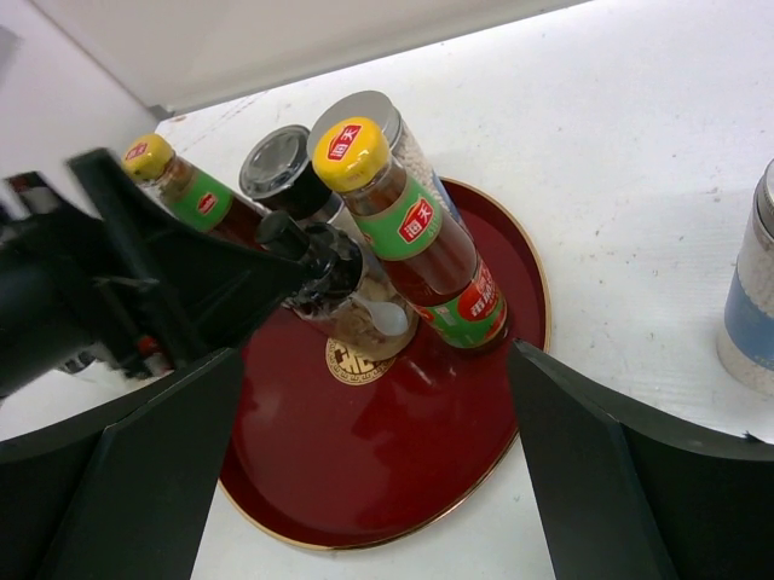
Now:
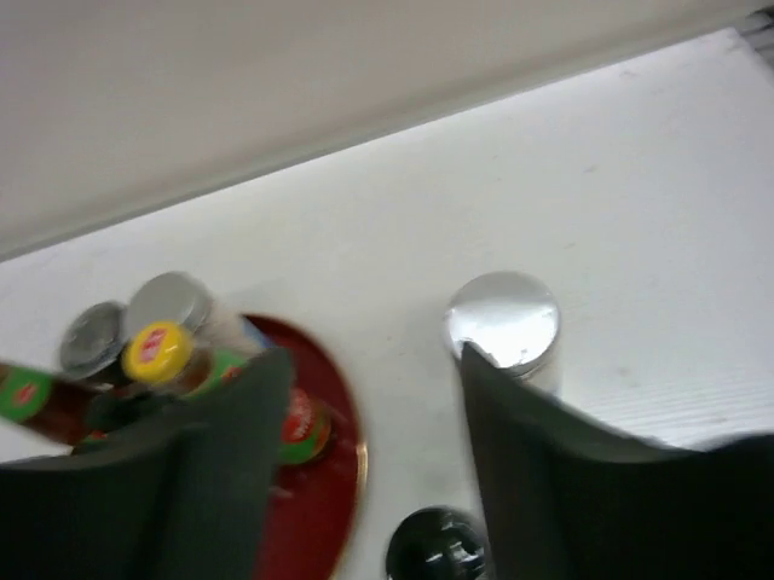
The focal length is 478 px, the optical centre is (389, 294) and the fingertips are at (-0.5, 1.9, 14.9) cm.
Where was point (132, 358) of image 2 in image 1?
[318, 153]
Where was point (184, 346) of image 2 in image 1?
[376, 153]
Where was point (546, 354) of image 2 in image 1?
out of view
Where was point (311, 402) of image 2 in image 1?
[492, 280]
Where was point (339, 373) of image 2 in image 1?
[532, 258]
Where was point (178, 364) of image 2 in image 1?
[367, 173]
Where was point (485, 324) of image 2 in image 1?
out of view
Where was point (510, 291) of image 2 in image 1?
out of view
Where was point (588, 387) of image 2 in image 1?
out of view
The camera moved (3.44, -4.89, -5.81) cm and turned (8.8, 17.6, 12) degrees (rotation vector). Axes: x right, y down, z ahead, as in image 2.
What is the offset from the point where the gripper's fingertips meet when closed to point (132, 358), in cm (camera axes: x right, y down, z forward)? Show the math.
Same point in image 1: (318, 153)
Lens distortion: small
Without the rotation = (318, 153) rotated by (-8.8, -17.6, -12) degrees = (138, 254)
Parallax in y = 254 - 358 = -104 px
Pixels from centre = 254 - 294 = -40 px
Depth = (focal length * move down - pixels from centre * move ahead) / parallax = (478 * (-4.89) - (-40) * (-5.81)) / (-104) = (-2337.42 - 232.4) / (-104) = -2569.82 / (-104) = 24.7 cm
Right of the camera: about -13.4 cm
Down from the camera: about 3.4 cm
From the fingertips = (right, down, depth) - fingertips = (-13.4, 3.4, 24.7) - (-0.5, 1.9, 14.9) = (-12.9, 1.5, 9.8) cm
Is that point where the fingertips would close? no
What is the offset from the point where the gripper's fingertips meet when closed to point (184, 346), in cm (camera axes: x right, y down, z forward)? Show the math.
Same point in image 1: (376, 153)
Lens distortion: small
Without the rotation = (376, 153) rotated by (-8.8, -17.6, -12) degrees = (204, 245)
Parallax in y = 245 - 346 = -101 px
Pixels from centre = 245 - 294 = -49 px
Depth = (focal length * move down - pixels from centre * move ahead) / parallax = (478 * (-4.89) - (-49) * (-5.81)) / (-101) = (-2337.42 - 284.69) / (-101) = -2622.11 / (-101) = 26.0 cm
Right of the camera = (x - centre x) * depth / focal length = (184 - 389) * 26.0 / 478 = -11.2 cm
Down from the camera = (y - centre y) * depth / focal length = (346 - 294) * 26.0 / 478 = 2.8 cm
From the fingertips = (right, down, depth) - fingertips = (-11.2, 2.8, 26.0) - (-0.5, 1.9, 14.9) = (-10.7, 0.9, 11.1) cm
Is that point where the fingertips would close? no
